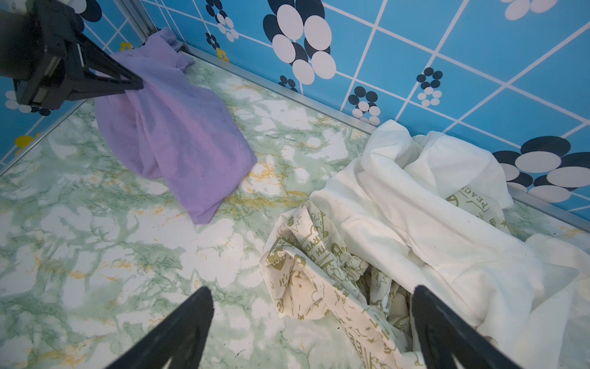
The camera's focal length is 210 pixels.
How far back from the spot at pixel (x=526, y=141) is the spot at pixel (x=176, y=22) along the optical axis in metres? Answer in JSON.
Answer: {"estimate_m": 0.171}
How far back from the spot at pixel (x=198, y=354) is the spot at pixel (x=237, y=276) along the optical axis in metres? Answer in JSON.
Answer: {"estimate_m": 0.256}
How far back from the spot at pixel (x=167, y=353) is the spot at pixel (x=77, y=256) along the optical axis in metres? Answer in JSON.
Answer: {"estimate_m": 0.281}
